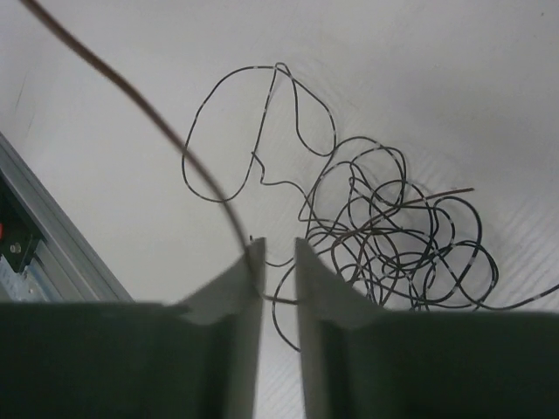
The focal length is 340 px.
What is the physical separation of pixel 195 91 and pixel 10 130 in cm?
32.1

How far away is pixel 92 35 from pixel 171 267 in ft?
0.873

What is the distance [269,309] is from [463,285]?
0.139 meters

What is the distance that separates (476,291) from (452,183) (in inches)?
2.57

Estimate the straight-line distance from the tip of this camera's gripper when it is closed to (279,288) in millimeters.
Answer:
120

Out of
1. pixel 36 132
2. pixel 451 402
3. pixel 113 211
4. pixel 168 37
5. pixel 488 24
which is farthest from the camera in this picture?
pixel 36 132

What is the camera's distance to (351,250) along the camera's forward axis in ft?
0.772

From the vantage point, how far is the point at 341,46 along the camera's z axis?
235 millimetres

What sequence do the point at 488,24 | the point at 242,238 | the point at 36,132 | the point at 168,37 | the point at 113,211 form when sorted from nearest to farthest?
1. the point at 488,24
2. the point at 242,238
3. the point at 168,37
4. the point at 113,211
5. the point at 36,132

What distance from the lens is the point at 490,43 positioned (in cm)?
19.4

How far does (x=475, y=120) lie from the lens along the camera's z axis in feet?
0.652

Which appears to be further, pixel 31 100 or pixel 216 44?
pixel 31 100

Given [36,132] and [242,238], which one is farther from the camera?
[36,132]

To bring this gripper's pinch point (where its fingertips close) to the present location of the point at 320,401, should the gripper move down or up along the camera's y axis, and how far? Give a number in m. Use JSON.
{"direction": "down", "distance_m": 0.019}

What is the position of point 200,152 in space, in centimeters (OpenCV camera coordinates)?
(-7.0, -5.4, 29.6)

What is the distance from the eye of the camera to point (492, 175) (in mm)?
195

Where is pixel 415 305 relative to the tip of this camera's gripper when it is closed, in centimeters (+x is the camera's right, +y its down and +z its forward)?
(8.7, 4.1, 6.7)

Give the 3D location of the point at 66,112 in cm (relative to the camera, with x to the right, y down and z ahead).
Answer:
(-24.5, -11.7, 38.6)

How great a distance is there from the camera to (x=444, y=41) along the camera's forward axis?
0.205 m

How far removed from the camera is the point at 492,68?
194 mm

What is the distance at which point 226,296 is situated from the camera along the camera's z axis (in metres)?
0.086

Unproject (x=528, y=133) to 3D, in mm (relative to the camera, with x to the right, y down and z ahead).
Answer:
(137, -45, 187)

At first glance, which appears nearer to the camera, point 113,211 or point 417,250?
point 417,250

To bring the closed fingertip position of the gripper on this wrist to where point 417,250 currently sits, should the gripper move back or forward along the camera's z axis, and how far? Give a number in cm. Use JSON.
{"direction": "forward", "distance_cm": 6.6}

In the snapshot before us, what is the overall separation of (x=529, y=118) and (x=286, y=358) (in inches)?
8.81

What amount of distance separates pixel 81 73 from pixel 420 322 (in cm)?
44.3

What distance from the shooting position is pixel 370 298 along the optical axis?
0.755ft
